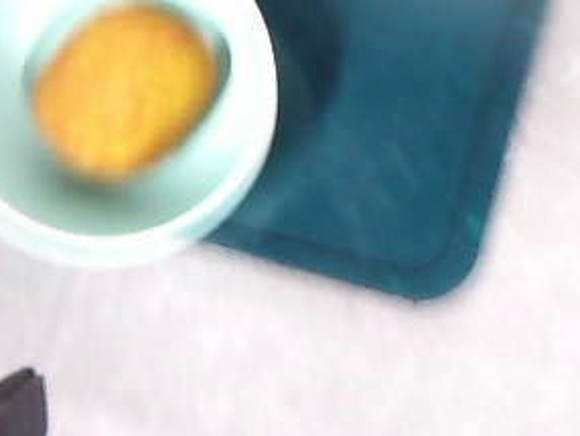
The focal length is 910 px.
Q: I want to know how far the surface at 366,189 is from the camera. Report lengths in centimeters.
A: 37.9 centimeters
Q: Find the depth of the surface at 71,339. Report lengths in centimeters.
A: 39.4 centimeters
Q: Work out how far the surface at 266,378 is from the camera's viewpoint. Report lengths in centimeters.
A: 38.4 centimeters
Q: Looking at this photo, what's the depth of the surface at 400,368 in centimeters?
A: 37.9 centimeters
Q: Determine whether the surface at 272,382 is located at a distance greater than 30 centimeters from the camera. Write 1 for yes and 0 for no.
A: 1
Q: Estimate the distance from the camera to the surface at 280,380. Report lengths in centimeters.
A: 38.4 centimeters
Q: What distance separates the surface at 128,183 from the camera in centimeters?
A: 37.1 centimeters
